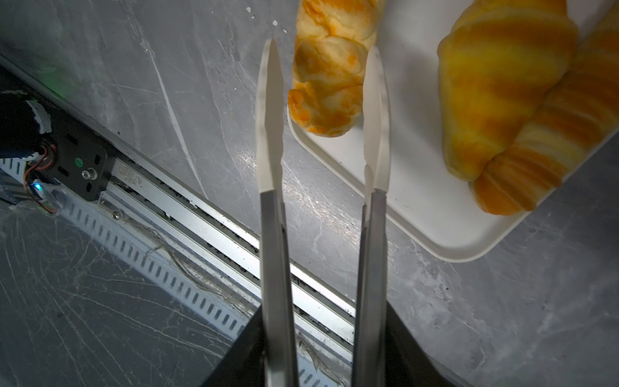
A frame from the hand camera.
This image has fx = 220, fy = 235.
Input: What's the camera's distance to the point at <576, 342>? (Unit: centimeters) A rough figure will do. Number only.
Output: 21
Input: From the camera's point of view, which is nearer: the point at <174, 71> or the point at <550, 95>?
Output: point at <550, 95>
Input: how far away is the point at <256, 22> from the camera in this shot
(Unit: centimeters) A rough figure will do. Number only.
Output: 20
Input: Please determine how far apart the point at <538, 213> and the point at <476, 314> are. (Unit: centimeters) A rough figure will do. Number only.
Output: 11
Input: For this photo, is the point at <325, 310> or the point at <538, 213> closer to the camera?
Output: point at <538, 213>
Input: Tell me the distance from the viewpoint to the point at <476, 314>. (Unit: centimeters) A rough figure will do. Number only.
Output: 22
